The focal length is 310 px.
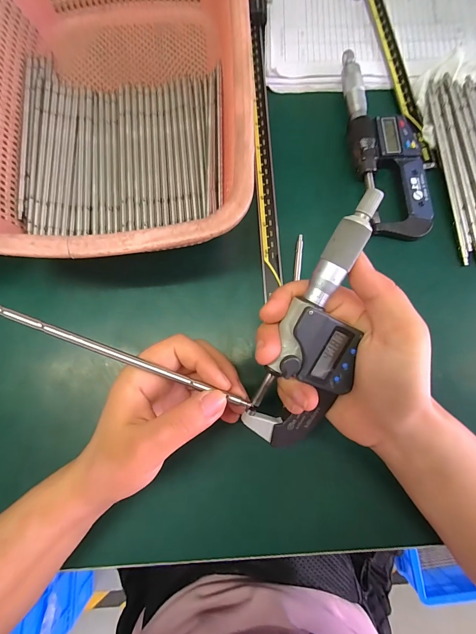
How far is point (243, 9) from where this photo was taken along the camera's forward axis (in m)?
0.222

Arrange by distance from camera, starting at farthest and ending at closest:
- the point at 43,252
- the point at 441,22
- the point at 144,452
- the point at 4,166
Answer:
the point at 441,22
the point at 4,166
the point at 43,252
the point at 144,452

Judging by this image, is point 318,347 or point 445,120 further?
point 445,120

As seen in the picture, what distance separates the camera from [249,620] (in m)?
0.260

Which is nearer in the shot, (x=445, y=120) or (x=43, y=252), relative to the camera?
(x=43, y=252)

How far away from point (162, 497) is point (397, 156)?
1.127 feet

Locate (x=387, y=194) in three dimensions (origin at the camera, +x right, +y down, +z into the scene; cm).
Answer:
(13.7, -11.3, 28.3)

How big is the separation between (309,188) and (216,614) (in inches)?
15.26

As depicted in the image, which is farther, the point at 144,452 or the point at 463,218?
the point at 463,218

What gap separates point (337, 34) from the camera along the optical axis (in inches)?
12.01

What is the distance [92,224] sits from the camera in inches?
10.39

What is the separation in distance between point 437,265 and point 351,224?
0.154 metres

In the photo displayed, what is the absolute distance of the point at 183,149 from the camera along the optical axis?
26.9 cm

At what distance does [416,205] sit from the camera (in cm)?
26.2

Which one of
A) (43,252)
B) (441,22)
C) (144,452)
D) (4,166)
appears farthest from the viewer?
(441,22)

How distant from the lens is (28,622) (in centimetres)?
60.7

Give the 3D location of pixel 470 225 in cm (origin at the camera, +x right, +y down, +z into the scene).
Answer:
(19.8, -7.8, 26.2)

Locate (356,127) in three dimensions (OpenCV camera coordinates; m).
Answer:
(0.104, -0.166, 0.270)

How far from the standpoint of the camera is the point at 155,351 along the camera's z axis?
187 millimetres

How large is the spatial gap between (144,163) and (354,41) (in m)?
0.240

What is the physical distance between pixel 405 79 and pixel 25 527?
459 millimetres

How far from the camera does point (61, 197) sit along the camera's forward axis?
26.6 cm

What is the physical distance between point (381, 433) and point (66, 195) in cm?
30.2
